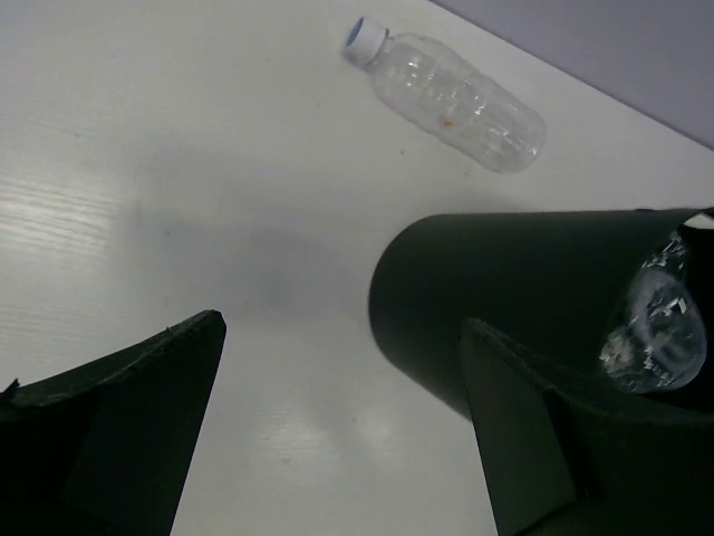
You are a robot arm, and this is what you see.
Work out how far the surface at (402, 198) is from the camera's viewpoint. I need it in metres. The surface at (402, 198) sits about 0.426 m away.
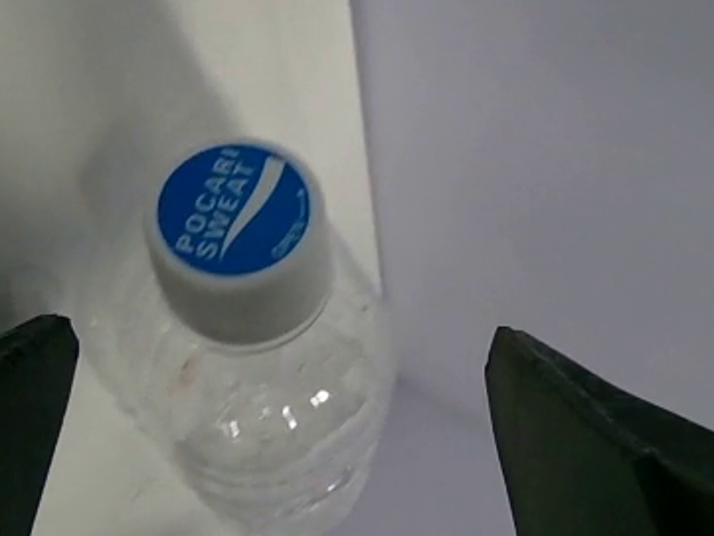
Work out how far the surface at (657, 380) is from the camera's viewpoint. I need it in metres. The surface at (657, 380) sits about 0.357 m away.
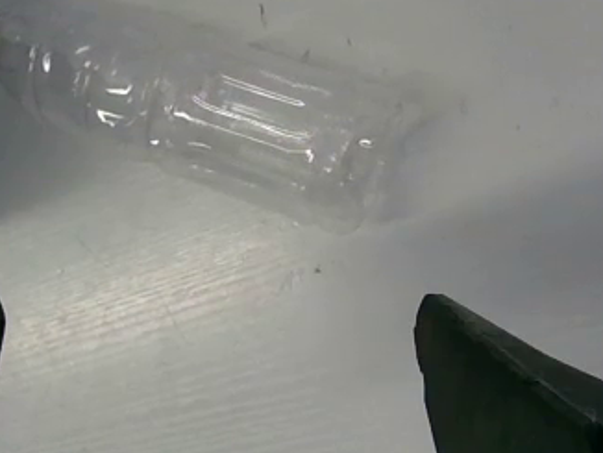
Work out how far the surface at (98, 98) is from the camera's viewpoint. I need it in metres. The surface at (98, 98) sits about 0.349 m away.
